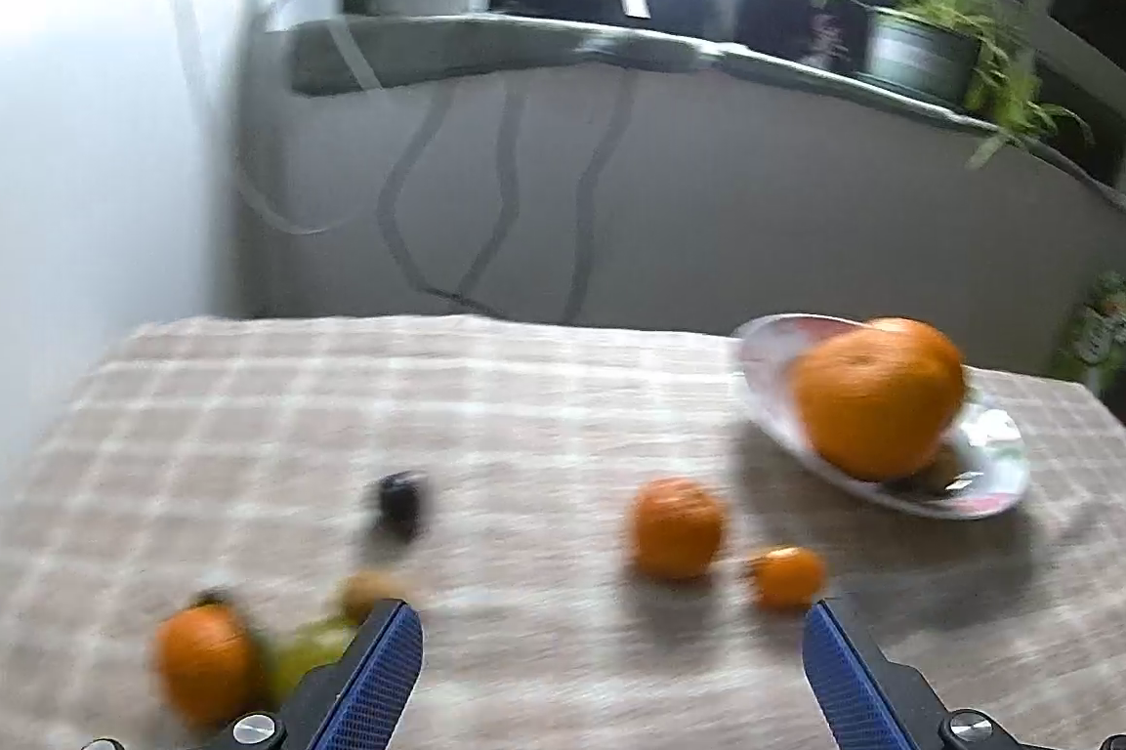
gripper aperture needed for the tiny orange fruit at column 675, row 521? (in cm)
Around 3 cm
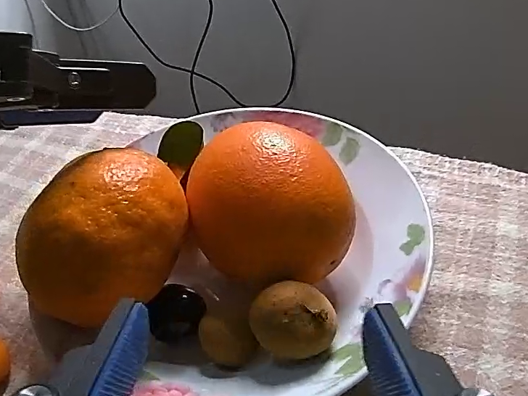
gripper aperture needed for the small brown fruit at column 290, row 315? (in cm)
Around 3 cm
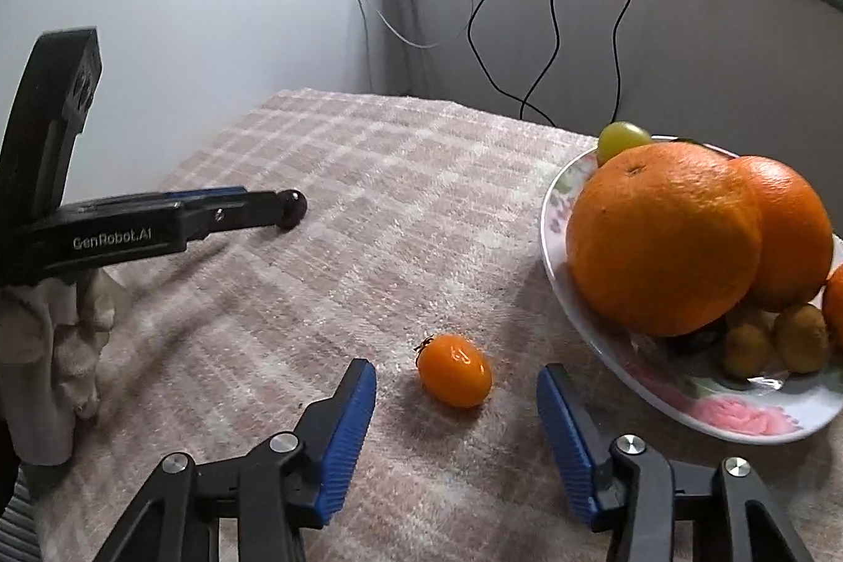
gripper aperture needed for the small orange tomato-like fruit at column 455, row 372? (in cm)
Around 3 cm
